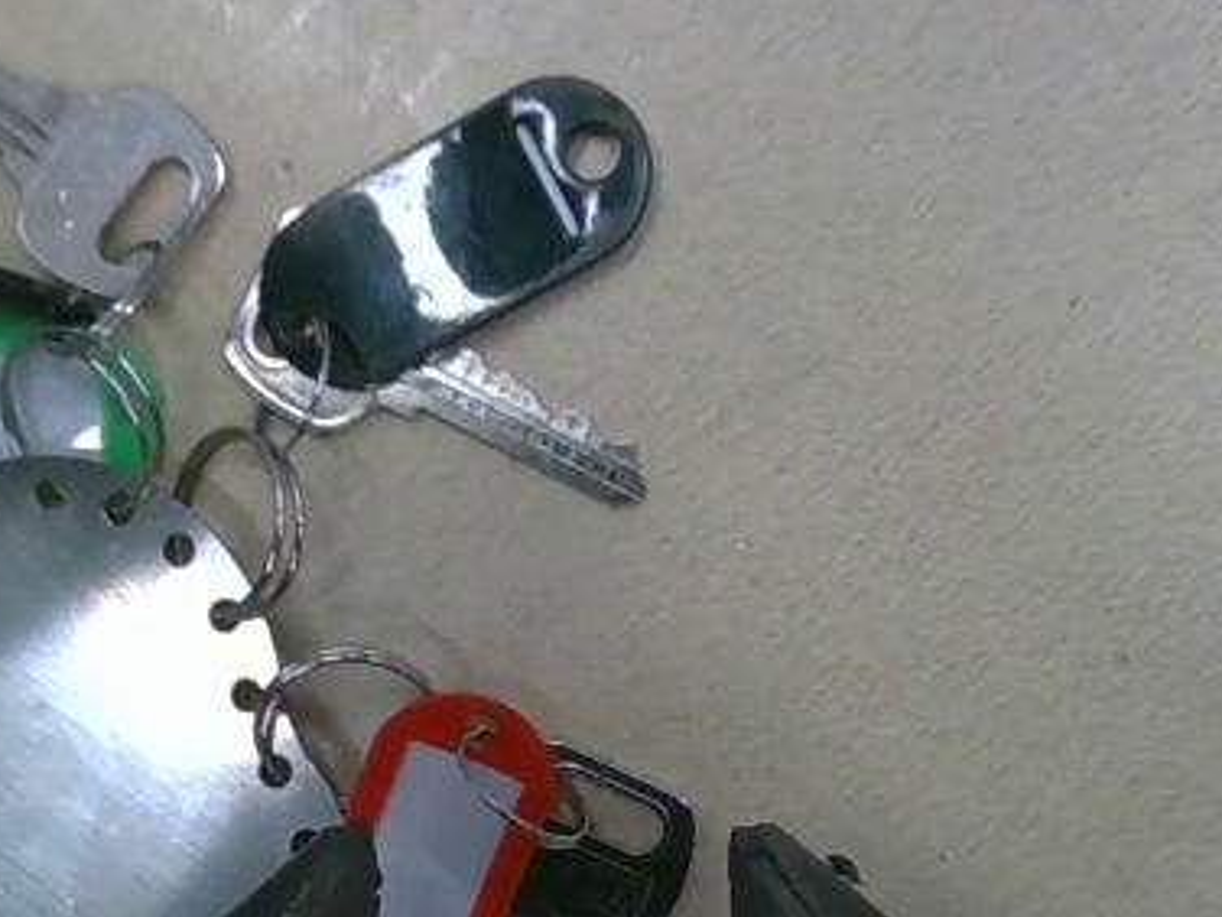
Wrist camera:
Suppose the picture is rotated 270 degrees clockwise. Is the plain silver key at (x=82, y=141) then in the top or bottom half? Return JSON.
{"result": "bottom"}
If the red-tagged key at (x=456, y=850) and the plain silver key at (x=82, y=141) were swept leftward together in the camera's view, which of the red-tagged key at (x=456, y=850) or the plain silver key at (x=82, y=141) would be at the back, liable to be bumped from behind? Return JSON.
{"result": "the red-tagged key"}
